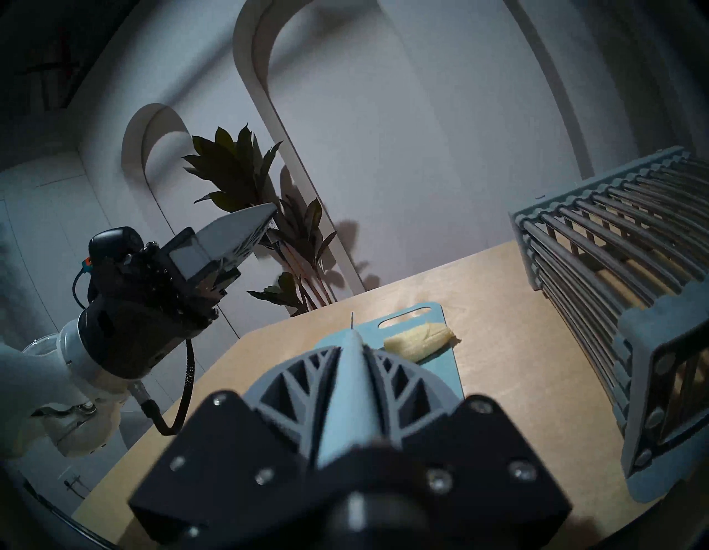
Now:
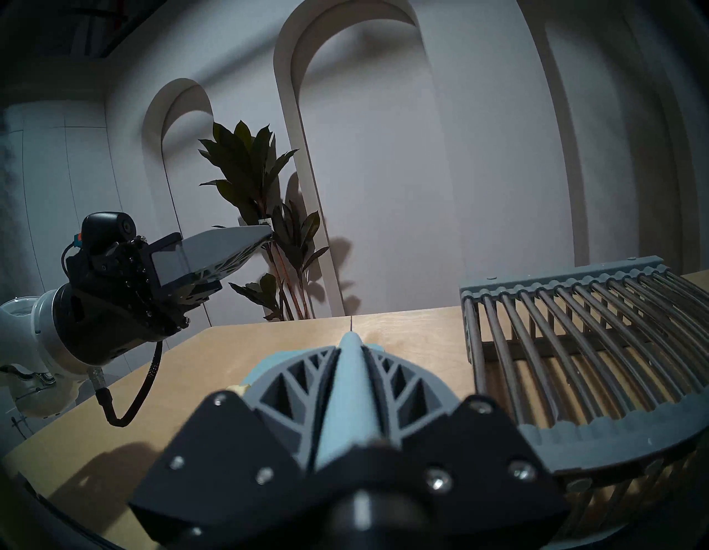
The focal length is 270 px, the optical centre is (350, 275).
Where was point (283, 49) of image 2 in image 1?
[241, 47]
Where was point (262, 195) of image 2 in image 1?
[258, 196]
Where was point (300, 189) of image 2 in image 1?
[293, 181]
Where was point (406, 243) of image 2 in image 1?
[412, 209]
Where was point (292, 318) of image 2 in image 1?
[317, 311]
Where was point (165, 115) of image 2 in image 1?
[141, 146]
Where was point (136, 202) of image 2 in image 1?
hidden
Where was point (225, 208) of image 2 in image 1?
hidden
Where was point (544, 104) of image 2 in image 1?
[516, 38]
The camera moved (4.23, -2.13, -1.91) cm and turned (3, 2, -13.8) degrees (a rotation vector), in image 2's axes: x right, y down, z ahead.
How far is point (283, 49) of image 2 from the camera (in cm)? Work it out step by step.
Match in image 1: (241, 47)
Lens distortion: too large to triangulate
Depth by eye ≈ 137.6 cm
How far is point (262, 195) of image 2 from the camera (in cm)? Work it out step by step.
Match in image 1: (258, 196)
Lens distortion: small
Without the rotation = (258, 196) rotated by (-3, -2, 13.8) degrees = (269, 190)
Shift in x = 269 − 262 = 7 px, too small to triangulate
Depth by eye ≈ 141.9 cm
